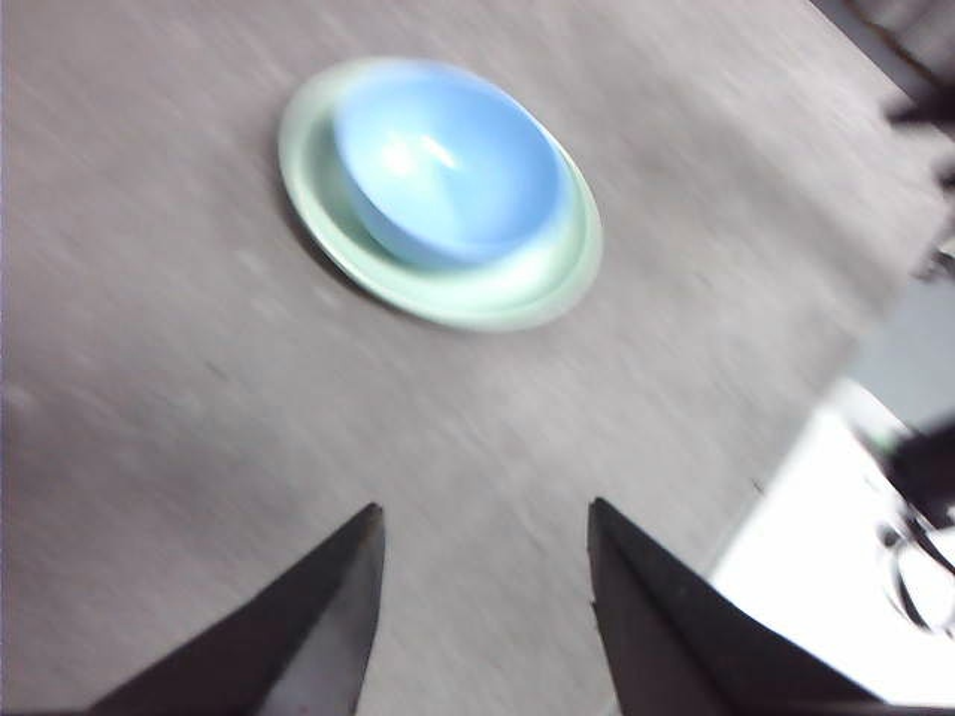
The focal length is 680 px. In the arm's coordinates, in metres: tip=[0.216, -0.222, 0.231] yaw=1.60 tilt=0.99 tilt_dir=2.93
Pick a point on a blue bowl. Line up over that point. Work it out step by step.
Blue bowl: at (448, 164)
Going straight down, the gripper lands at: (324, 694)
Gap right in the image ≈ 0.037 m
Gap up in the image ≈ 0.321 m
Image right, in the arm's axes = (cos(yaw), sin(yaw)) = (cos(1.60), sin(1.60)) = (-0.029, 1.000)
Image up, in the arm's axes = (-sin(yaw), cos(yaw)) = (-1.000, -0.029)
Move = gap right * image right + gap up * image up = 0.037 * (-0.029, 1.000) + 0.321 * (-1.000, -0.029) = (-0.322, 0.028) m
New position = tip + move = (0.216, -0.222) + (-0.322, 0.028) = (-0.106, -0.194) m
Length of the move = sqrt((-0.322)^2 + 0.028^2) = 0.323 m
Lined up before moving (within 0.02 m)? 0.323 >= 0.02, so no
